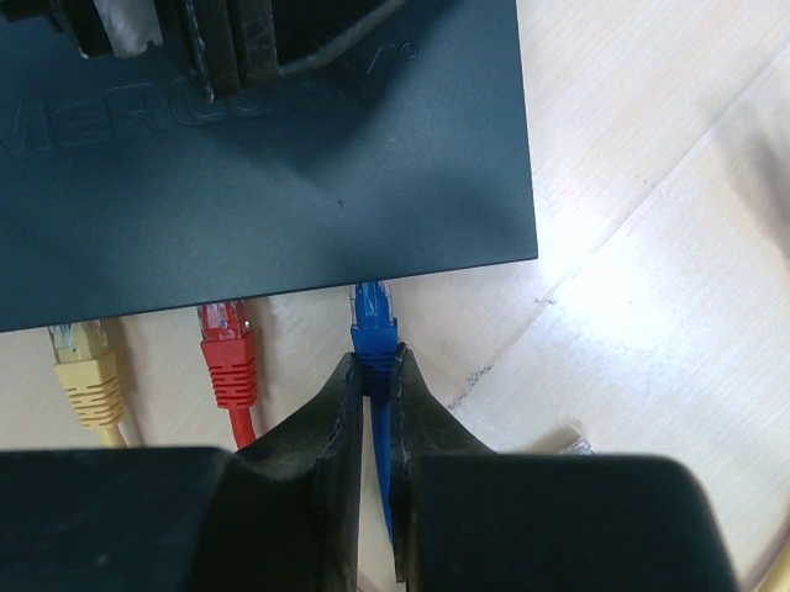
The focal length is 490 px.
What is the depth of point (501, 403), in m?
0.16
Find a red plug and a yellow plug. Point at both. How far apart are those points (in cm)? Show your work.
Red plug: at (228, 338), depth: about 14.1 cm
Yellow plug: at (87, 369), depth: about 14.2 cm
Gap across the image: about 4.4 cm
Depth gap = 14.2 - 14.1 = 0.1 cm
Straight-line distance = sqrt(gap across the image^2 + depth gap^2) = sqrt(4.4^2 + 0.1^2) = 4.4 cm
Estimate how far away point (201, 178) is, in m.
0.12
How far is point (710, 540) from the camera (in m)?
0.03
